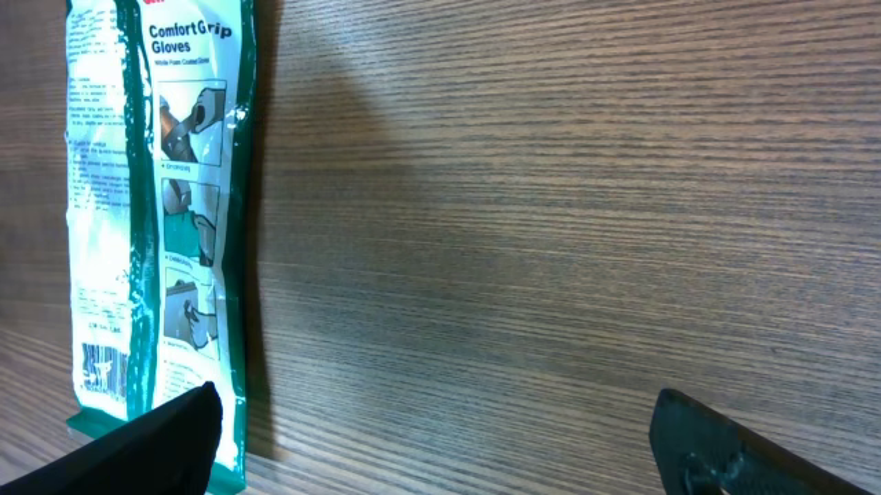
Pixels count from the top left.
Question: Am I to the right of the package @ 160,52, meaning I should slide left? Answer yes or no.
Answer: Yes.

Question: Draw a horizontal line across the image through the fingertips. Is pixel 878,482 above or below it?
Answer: Below.

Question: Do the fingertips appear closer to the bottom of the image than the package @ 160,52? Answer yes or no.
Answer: Yes.

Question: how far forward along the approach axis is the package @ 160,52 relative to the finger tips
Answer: 16.0 cm.

